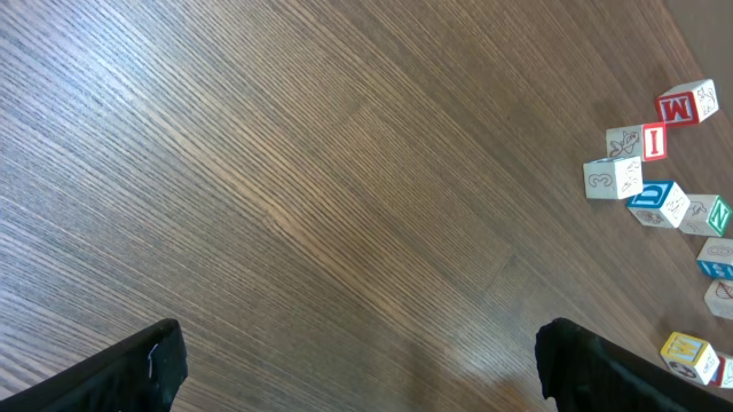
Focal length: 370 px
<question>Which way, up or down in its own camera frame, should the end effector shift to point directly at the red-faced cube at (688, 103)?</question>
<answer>up</answer>
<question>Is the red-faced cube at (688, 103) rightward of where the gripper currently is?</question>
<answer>yep</answer>
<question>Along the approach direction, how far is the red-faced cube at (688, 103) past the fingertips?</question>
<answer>10.2 inches</answer>
